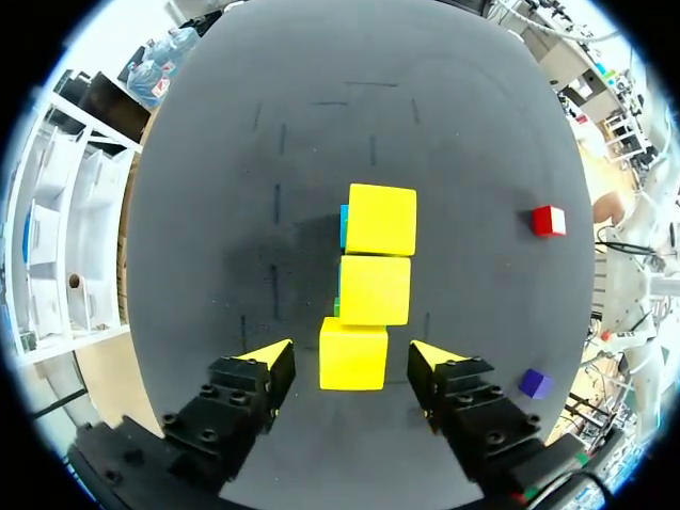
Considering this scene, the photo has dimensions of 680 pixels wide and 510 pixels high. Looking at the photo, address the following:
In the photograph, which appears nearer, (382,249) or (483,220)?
(382,249)

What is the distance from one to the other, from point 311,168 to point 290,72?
0.468ft

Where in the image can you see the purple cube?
(534,383)

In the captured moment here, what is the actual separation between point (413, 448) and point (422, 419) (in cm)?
4.8

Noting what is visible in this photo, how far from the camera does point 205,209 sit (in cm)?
18.8

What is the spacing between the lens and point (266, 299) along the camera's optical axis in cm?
18.4

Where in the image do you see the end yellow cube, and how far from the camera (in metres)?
(353, 353), 0.093 metres

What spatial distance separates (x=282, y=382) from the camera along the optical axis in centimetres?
8.9

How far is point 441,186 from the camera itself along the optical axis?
185 millimetres

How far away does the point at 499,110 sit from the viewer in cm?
18.9

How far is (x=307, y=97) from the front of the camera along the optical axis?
19.2 centimetres

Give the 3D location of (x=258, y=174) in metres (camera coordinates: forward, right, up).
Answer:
(0.189, -0.075, 0.074)

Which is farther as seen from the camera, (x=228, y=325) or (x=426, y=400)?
(x=228, y=325)

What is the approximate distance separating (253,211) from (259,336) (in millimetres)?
111

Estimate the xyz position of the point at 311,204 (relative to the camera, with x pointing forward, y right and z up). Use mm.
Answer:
(187, -25, 43)

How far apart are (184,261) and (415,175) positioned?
23.8cm

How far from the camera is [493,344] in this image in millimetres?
177

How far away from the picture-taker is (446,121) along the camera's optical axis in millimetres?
189

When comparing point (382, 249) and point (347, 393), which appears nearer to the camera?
point (382, 249)
